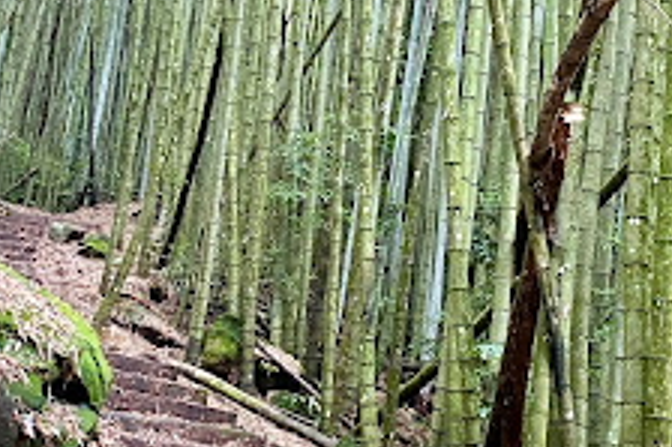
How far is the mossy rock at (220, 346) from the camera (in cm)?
521.9
